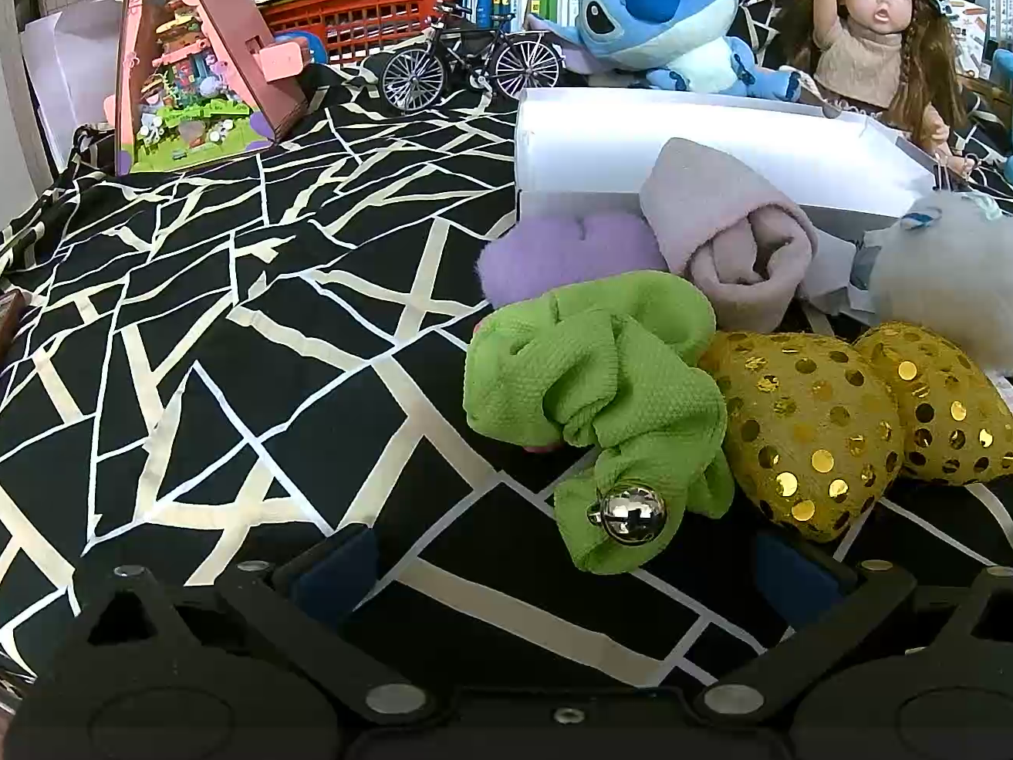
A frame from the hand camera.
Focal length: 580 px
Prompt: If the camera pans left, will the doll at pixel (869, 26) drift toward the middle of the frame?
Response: No

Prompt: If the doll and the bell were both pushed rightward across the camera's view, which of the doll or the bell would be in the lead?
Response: The doll

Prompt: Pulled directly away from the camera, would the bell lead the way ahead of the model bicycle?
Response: No

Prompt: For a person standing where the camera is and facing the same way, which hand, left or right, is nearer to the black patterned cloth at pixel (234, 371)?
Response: Left

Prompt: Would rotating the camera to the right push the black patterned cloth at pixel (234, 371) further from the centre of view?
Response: Yes

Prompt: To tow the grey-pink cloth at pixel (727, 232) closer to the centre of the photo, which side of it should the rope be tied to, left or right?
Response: Left

